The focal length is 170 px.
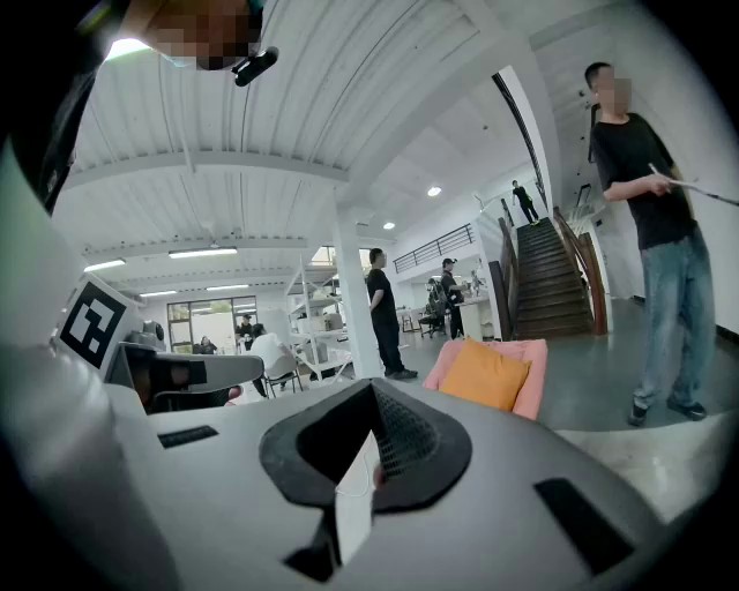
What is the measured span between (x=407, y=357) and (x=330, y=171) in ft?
9.757

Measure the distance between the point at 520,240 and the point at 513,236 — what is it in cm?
28.3

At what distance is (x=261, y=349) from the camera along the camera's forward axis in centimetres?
220.8

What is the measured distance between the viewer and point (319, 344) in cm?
221.0

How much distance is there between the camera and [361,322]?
2.010 metres

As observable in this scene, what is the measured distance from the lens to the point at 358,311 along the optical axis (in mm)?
2013

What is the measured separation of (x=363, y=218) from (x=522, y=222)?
5.843 meters

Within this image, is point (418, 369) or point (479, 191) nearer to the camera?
point (418, 369)

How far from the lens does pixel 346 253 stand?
81.15 inches

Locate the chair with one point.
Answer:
(536,379)

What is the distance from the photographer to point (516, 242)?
4.168m

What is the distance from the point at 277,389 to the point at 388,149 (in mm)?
3874

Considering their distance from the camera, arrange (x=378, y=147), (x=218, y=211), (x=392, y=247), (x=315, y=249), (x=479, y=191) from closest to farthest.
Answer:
(x=378, y=147) < (x=218, y=211) < (x=315, y=249) < (x=479, y=191) < (x=392, y=247)

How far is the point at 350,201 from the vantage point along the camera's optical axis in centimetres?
208.0

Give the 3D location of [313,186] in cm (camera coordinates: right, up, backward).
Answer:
(-78.4, 140.9, -200.3)

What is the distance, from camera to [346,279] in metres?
2.005

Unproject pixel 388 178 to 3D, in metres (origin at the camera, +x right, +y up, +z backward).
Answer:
(0.492, 3.772, -5.059)
